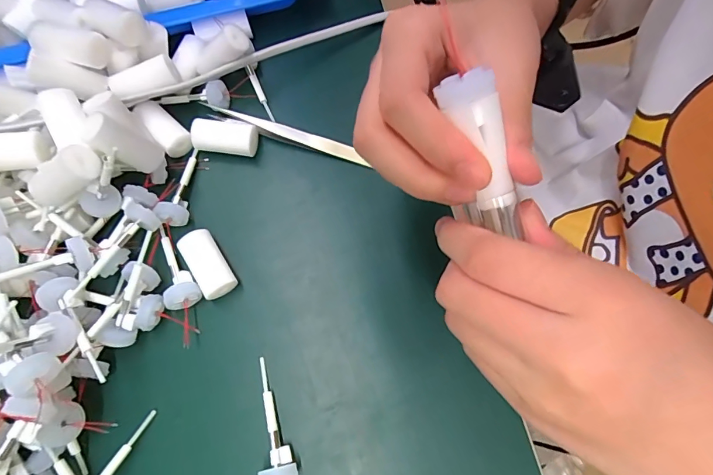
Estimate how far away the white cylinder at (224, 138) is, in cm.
28.2
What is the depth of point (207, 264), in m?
0.24
